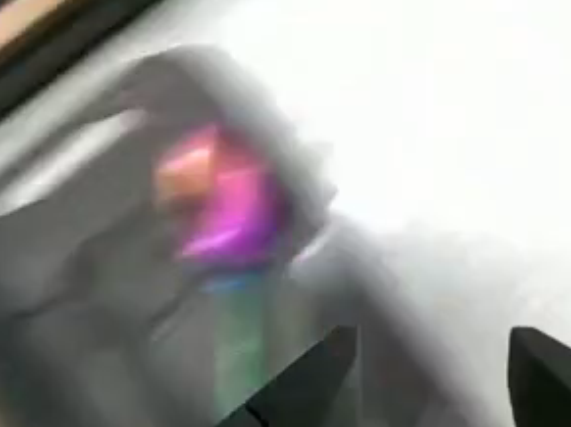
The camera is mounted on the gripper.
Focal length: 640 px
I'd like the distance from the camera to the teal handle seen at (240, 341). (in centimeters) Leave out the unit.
31.3
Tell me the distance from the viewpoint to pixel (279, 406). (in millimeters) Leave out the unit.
75
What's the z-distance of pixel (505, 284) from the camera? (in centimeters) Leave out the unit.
29.4
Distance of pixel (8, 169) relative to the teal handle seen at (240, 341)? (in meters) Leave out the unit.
0.145
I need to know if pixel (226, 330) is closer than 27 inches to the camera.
Yes
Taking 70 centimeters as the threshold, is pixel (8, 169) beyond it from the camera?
No
